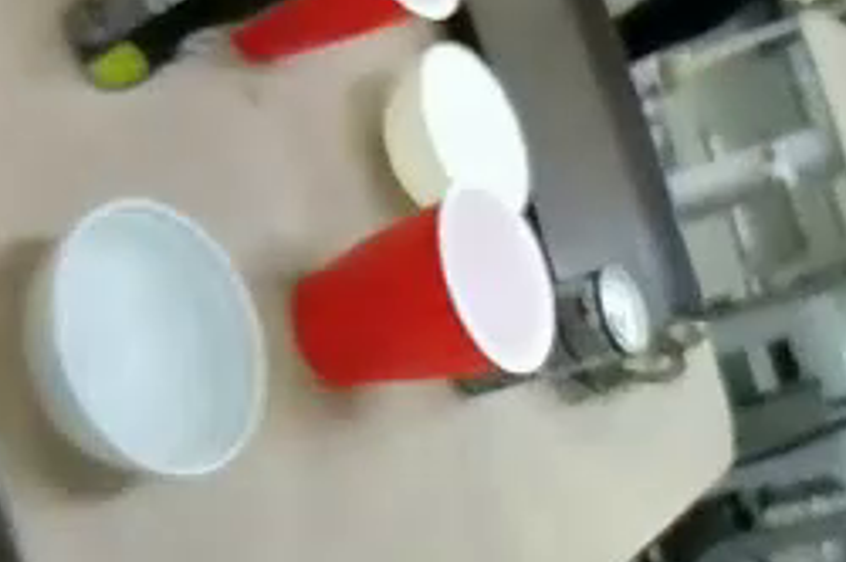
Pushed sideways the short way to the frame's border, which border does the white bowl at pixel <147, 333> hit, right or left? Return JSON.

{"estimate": "left"}

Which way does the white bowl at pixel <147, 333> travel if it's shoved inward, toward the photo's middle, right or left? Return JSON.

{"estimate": "right"}

